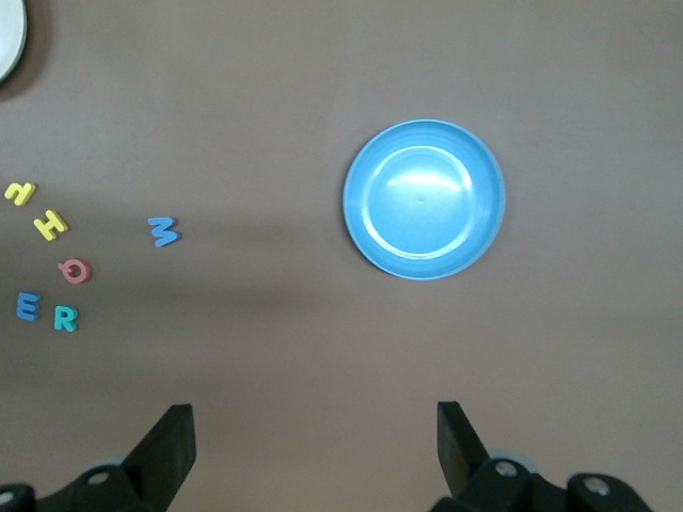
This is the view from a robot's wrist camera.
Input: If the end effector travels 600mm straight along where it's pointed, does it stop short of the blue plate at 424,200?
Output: No
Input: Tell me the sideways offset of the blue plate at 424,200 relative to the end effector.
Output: Right 0.118m
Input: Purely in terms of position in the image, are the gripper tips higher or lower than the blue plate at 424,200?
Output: Lower
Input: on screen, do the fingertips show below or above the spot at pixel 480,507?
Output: Above
